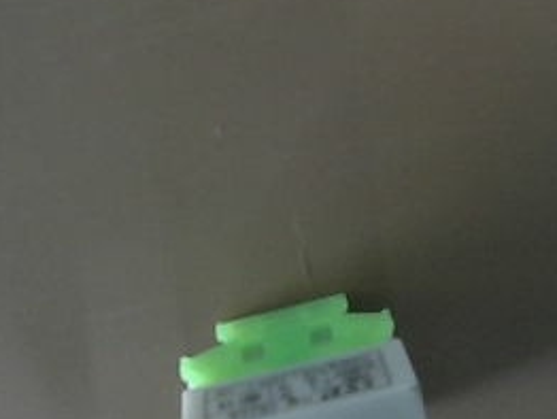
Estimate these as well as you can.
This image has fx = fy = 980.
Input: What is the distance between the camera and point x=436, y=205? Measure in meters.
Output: 0.174 m, roughly.
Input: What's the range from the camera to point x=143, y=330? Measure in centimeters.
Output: It's roughly 17.8 cm from the lens.
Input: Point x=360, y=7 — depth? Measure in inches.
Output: It's 6.3 in away.
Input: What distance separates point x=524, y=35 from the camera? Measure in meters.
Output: I'd say 0.164 m.
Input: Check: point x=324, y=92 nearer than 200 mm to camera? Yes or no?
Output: Yes
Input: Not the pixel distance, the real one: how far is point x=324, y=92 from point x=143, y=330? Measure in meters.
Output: Somewhere around 0.053 m.
